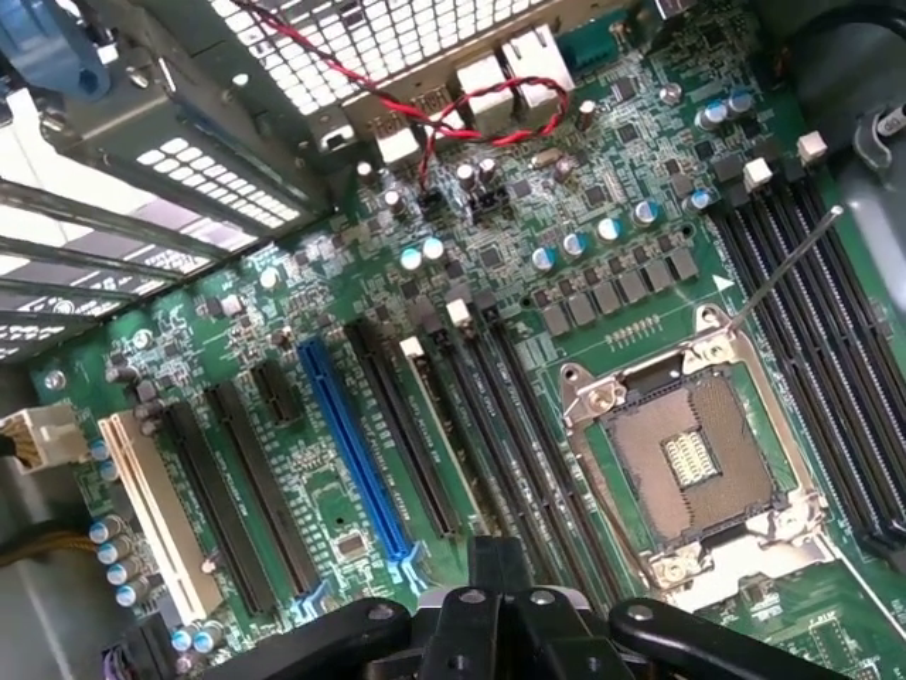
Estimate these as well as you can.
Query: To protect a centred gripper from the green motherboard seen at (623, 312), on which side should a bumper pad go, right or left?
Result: right
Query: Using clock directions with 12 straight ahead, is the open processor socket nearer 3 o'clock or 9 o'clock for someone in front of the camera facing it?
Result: 9 o'clock
